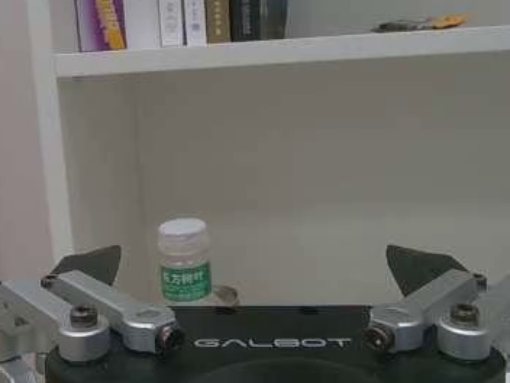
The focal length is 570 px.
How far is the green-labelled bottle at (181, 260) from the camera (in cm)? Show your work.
Physical span ≈ 3.8 cm
Opposite edges: (160, 262), (207, 258)
Span in pixels = √((207 − 160)² + (262 − 258)²) = 47 px
Depth = focal length × physical span ÷ span in pixels = 570 × 3.8 ÷ 47 = 46.1 cm
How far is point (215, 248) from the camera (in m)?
0.71
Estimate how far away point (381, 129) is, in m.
0.67
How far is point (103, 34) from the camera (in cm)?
50.4
